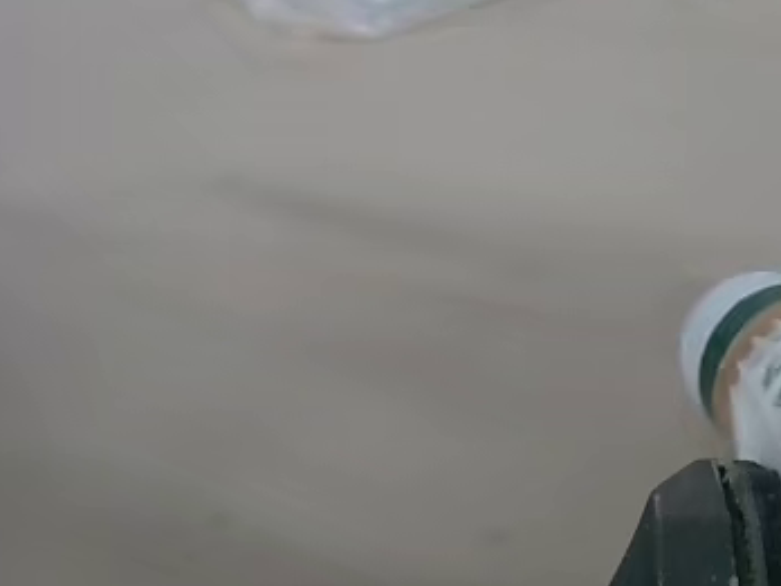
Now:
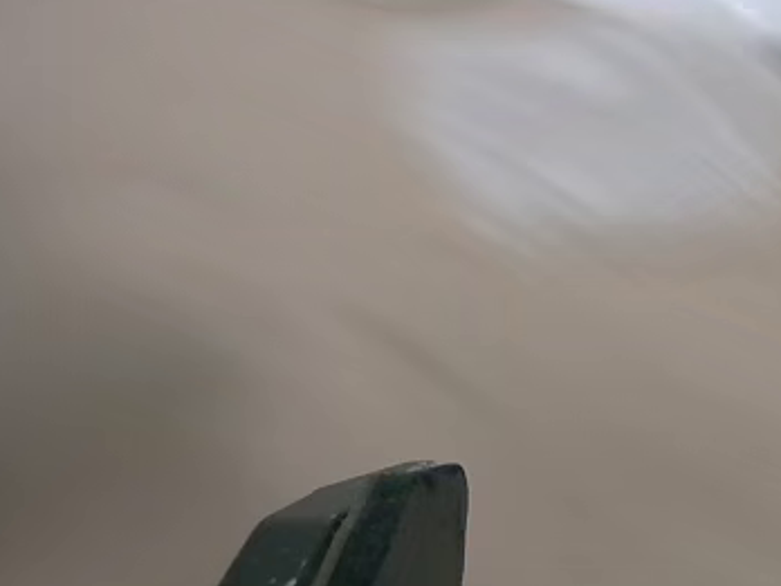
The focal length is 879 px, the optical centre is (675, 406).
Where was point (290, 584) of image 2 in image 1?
on the gripper
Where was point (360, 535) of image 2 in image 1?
on the gripper
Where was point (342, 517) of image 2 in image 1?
on the gripper
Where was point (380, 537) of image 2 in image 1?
on the gripper
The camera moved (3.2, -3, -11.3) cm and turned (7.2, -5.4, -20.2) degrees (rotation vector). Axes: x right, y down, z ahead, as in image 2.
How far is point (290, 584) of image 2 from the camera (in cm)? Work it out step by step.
Match in image 1: it moves with the camera, so can't triangulate
Depth ~ 6.5 cm
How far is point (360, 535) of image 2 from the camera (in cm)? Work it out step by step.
Match in image 1: it moves with the camera, so can't triangulate
Depth ~ 7.2 cm
